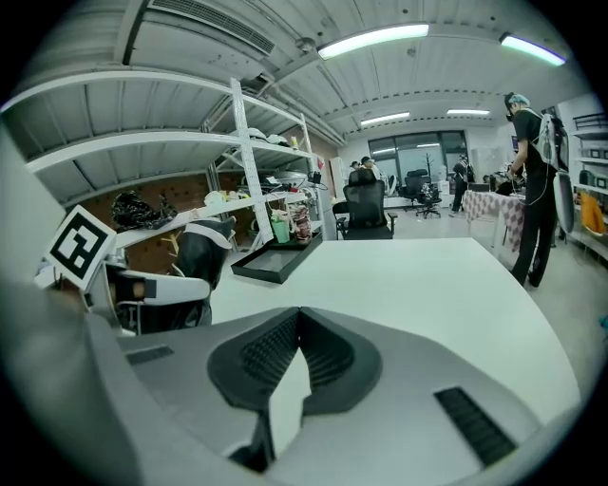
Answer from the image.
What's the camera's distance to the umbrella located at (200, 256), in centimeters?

I'd estimate 16.5 centimetres.

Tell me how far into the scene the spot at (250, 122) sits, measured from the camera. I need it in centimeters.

I'd say 121.4 centimetres.

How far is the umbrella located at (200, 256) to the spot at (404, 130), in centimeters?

My estimate is 602.2 centimetres.

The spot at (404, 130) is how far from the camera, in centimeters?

It's roughly 348.4 centimetres from the lens.

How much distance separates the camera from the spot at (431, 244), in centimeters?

Close to 36.4 centimetres.

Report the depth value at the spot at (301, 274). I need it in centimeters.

Approximately 38.9 centimetres.

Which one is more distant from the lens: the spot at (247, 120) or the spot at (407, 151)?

The farther one is the spot at (407, 151).

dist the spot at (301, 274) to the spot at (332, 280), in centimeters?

Around 9.3 centimetres.

